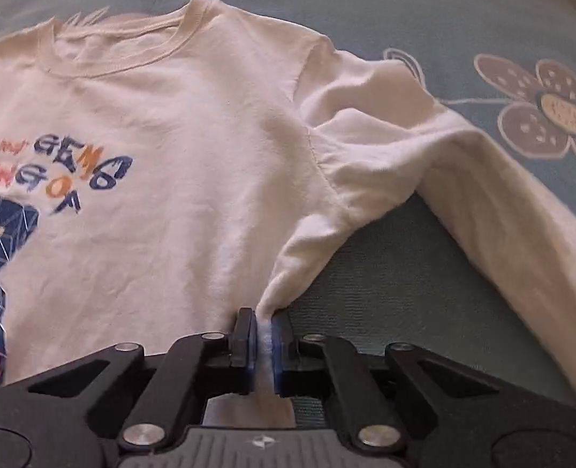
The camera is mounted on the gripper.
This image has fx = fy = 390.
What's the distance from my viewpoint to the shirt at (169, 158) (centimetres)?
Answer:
20.9 cm
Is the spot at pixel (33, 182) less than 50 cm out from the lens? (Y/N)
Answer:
Y
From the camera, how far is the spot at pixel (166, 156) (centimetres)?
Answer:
20.9 cm
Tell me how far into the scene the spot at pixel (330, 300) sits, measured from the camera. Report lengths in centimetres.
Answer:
16.2 cm
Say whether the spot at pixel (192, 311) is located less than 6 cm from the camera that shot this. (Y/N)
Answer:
N
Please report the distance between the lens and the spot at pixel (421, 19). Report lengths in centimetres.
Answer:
30.2 cm
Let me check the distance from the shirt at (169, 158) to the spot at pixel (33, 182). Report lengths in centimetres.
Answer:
8.9 cm
